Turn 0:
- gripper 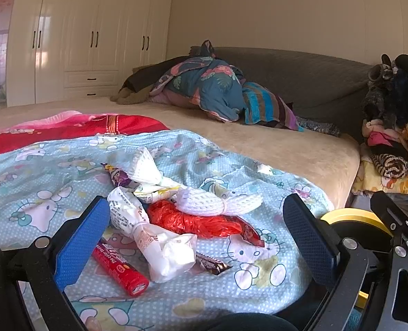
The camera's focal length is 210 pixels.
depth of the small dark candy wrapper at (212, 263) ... 10.6 inches
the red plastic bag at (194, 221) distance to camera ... 12.3 inches
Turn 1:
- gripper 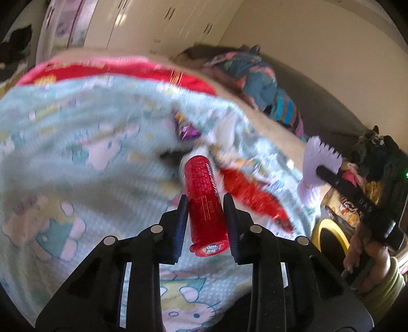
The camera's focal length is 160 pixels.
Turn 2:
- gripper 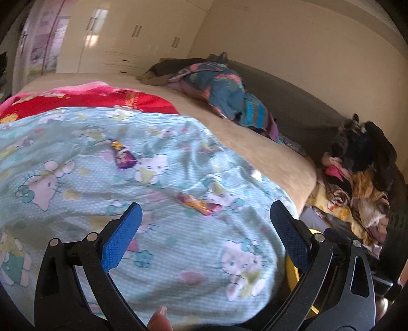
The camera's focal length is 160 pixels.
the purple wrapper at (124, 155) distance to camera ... 11.1 inches
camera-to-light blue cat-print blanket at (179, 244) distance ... 8.3 inches
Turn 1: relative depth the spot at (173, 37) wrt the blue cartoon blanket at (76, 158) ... 72.0 inches
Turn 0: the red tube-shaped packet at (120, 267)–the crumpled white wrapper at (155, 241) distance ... 2.2 inches
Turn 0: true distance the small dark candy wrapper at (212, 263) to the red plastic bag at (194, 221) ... 2.8 inches
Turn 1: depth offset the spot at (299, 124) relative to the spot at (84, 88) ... 31.0 inches
